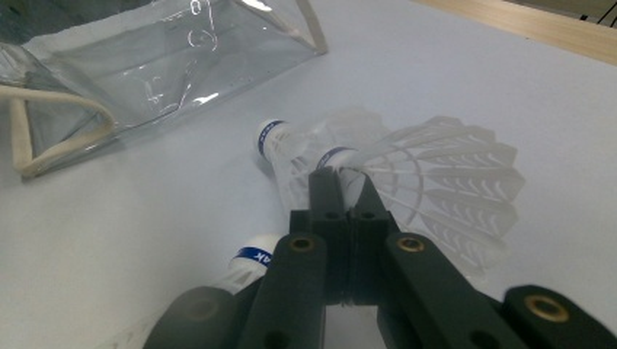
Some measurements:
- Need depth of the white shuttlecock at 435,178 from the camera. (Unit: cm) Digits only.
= 14.1
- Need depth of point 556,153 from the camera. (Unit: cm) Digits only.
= 17.6
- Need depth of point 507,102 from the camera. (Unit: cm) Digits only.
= 20.9
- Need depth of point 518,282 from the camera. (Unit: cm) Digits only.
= 13.1
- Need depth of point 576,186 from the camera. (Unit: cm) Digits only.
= 16.1
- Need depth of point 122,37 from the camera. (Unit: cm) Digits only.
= 34.4
